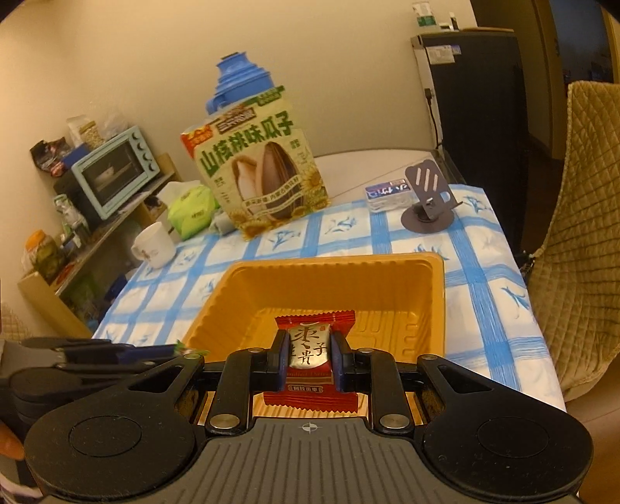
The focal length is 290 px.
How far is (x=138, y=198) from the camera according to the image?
1.125 m

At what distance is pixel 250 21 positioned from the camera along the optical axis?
0.803 m

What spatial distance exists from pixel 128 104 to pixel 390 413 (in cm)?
162.2

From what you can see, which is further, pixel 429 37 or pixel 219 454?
pixel 429 37

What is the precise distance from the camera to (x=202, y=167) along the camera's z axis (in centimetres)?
45.5

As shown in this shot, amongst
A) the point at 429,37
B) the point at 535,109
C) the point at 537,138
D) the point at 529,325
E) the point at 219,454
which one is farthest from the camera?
the point at 537,138

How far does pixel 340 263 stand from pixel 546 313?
0.612 metres

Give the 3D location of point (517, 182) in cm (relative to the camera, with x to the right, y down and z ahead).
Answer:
(66.5, -27.6, 72.8)

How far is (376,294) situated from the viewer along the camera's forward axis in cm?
32.7

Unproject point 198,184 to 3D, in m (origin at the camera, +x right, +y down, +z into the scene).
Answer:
(-0.287, -0.215, 0.686)

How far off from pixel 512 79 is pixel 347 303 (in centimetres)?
80.0

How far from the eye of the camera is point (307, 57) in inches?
34.93

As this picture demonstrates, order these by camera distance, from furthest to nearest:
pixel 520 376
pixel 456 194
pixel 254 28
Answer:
pixel 254 28 → pixel 456 194 → pixel 520 376

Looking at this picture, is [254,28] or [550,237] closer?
[550,237]

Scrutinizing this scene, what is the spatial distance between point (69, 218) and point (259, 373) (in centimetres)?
139.2

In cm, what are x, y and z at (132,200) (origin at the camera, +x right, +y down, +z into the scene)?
(-81.4, -31.0, 112.5)

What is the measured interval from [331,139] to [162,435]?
1.202 meters

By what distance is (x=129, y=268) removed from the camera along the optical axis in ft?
4.246

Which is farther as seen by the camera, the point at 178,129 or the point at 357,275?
the point at 178,129

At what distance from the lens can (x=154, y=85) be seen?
1.014m

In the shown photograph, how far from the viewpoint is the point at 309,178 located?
52.5cm

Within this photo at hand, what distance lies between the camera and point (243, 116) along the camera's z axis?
42.8cm

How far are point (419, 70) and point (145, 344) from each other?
117.5cm
